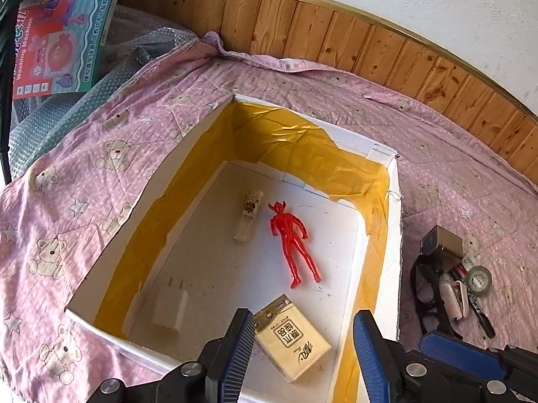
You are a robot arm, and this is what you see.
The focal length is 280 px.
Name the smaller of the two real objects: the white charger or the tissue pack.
white charger
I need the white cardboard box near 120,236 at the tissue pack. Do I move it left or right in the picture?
right
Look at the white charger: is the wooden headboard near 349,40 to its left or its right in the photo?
right
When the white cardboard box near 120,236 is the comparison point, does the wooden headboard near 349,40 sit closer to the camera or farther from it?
farther
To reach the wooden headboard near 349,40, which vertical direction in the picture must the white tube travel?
up
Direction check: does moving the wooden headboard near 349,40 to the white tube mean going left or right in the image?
left
